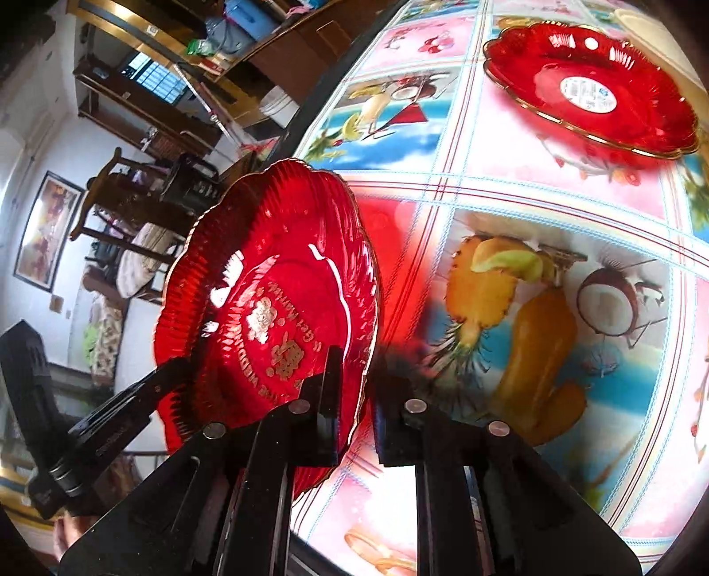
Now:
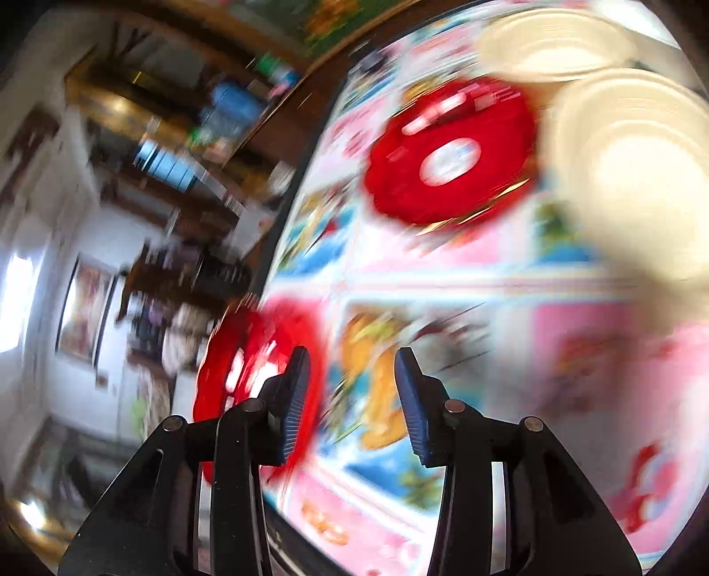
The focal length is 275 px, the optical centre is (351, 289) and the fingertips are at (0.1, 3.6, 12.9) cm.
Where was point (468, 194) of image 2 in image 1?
[619, 134]
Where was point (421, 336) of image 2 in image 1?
[592, 284]
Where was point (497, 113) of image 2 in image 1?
[636, 77]
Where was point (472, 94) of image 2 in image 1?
[609, 48]
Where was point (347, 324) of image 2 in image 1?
[458, 243]
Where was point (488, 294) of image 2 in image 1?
[656, 251]
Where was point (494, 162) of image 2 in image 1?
[641, 117]
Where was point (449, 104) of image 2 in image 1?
[586, 43]
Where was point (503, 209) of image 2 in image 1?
[657, 166]
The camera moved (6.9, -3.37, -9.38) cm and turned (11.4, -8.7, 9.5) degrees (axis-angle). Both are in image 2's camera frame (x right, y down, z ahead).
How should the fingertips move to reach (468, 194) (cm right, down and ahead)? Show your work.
In image 1: (619, 134)
Lens distortion: too large to triangulate
Depth by eye ≈ 16.7 cm
Right of the camera ≈ 8.0 cm
Down from the camera ≈ -6.5 cm
Offset = (right, down, depth) - fingertips = (8.0, -6.5, 16.7) - (0.1, 3.6, 12.9) = (7.9, -10.1, 3.8) cm
Between the fingers? no
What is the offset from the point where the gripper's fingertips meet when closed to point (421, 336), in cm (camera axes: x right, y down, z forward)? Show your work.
In image 1: (592, 284)
Lens distortion: too large to triangulate
Depth by eye ≈ 15.9 cm
Right of the camera ≈ 4.2 cm
Down from the camera ≈ 2.8 cm
Offset = (right, down, depth) - fingertips = (4.2, 2.8, 15.9) - (0.1, 3.6, 12.9) = (4.1, -0.8, 3.0) cm
Between the fingers? no
